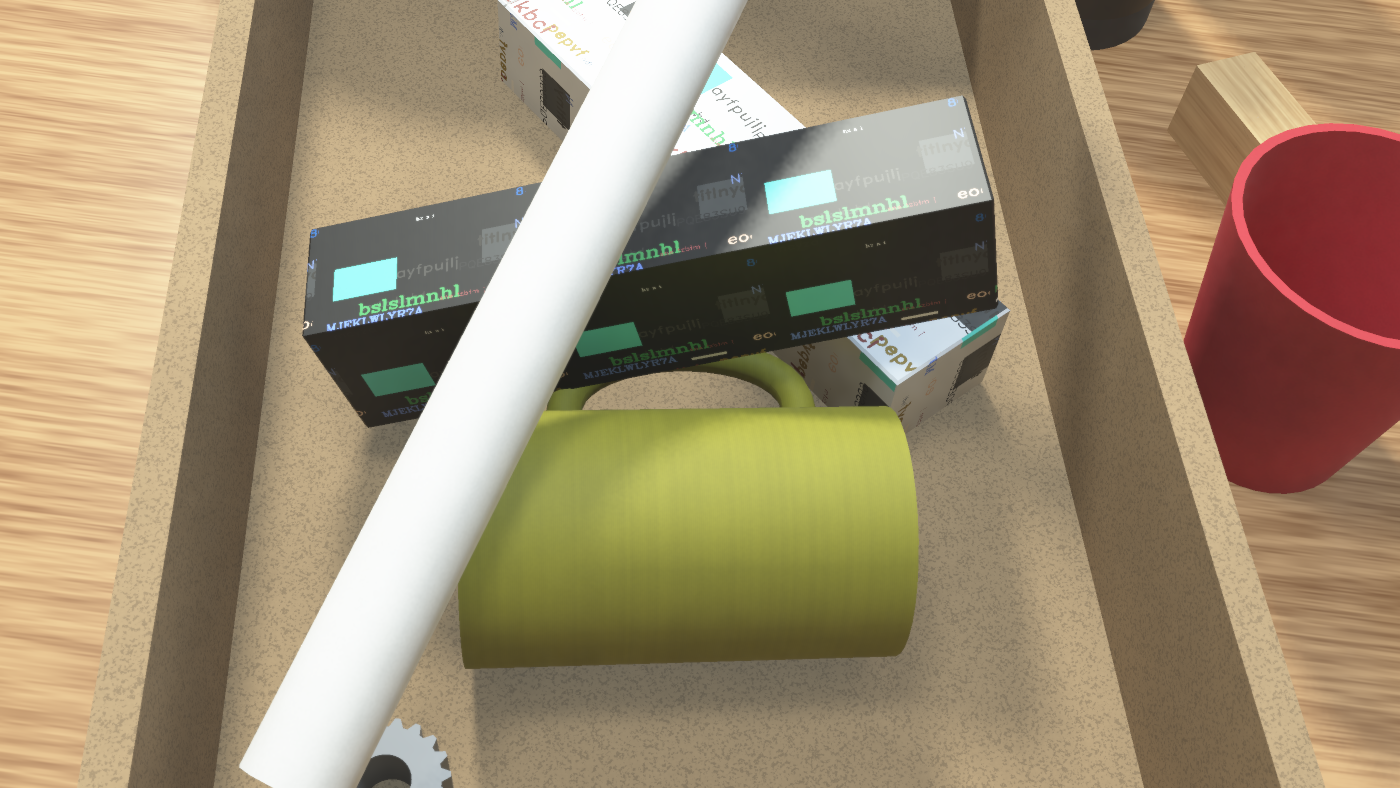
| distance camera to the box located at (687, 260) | 37 centimetres |
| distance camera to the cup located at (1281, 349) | 39 centimetres |
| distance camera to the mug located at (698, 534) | 35 centimetres |
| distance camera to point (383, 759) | 36 centimetres |
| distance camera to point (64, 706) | 38 centimetres |
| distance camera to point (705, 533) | 35 centimetres |
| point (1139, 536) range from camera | 39 centimetres |
